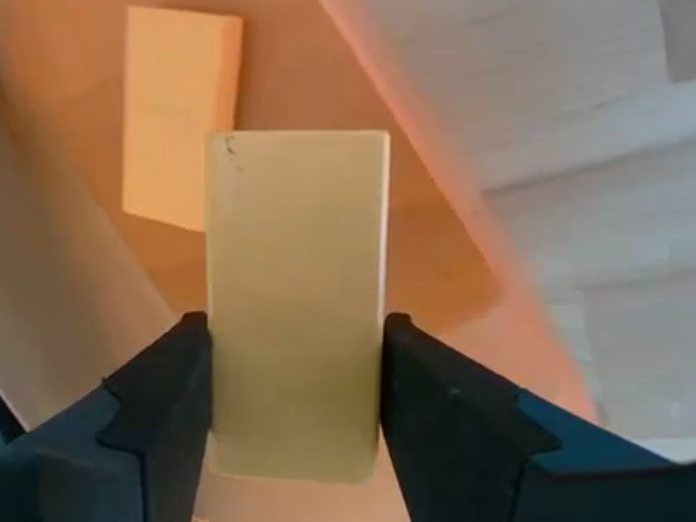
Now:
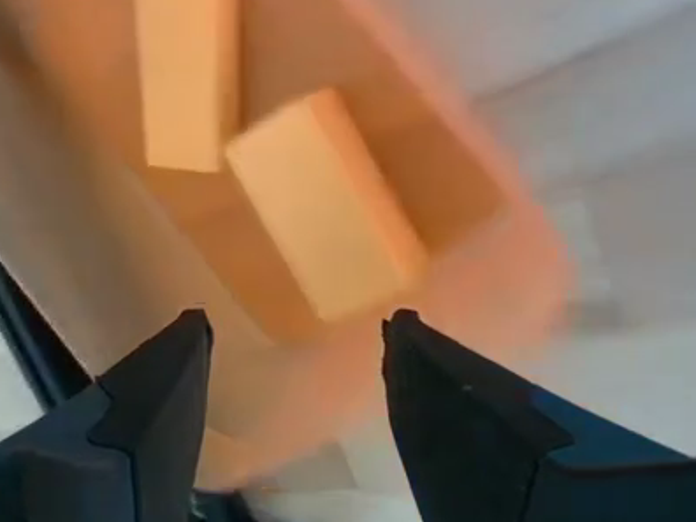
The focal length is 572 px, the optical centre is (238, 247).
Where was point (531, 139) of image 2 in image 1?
[539, 239]
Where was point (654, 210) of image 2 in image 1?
[653, 325]
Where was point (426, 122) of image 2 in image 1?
[431, 204]
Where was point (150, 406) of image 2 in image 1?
on the gripper
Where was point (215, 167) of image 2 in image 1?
[198, 226]
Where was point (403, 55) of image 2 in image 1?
[416, 132]
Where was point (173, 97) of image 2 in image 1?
[158, 145]
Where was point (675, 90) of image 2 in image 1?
[693, 213]
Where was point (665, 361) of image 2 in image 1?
hidden
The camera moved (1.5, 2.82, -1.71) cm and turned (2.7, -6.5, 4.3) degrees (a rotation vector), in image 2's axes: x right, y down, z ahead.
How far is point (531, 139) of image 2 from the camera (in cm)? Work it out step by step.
Match in image 1: (539, 239)
Lens distortion: small
With the camera's turn undone = (539, 239) rotated by (-2.7, 6.5, -4.3) degrees = (627, 240)
Disparity in y = 240 − 139 = 101 px
Pixels from centre = 240 − 247 = -7 px
Depth = (focal length × move down − pixels from centre × move ahead) ÷ disparity = (572 × 2.82 − (-7) × (-1.71)) ÷ 101 = (1613.04 − 11.97) ÷ 101 = 1601.07 ÷ 101 = 15.9 cm
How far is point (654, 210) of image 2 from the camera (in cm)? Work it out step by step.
Match in image 1: (653, 325)
Lens distortion: small
With the camera's turn undone = (653, 325) rotated by (-2.7, 6.5, -4.3) degrees = (771, 324)
Disparity in x = 771 − 654 = 117 px
Pixels from centre = 771 − 238 = 533 px
Depth = (focal length × move right − pixels from centre × move ahead) ÷ disparity = (572 × 1.5 − 533 × (-1.71)) ÷ 117 = (858 − (-911.43)) ÷ 117 = 1769.43 ÷ 117 = 15.1 cm
